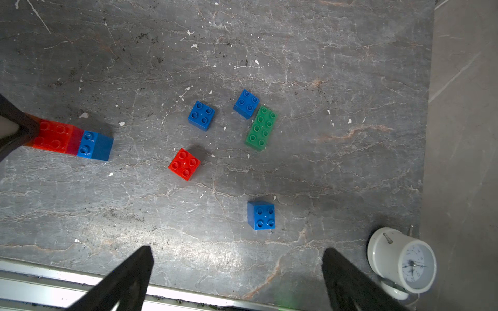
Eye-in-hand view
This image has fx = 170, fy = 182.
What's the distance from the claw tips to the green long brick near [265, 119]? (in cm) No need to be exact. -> Around 22 cm to the green long brick near [265, 119].
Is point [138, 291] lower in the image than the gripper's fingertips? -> Yes.
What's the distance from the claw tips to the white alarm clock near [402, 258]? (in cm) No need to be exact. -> Around 32 cm to the white alarm clock near [402, 258].
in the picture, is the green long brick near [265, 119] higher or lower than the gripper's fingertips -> The green long brick near [265, 119] is higher in the picture.
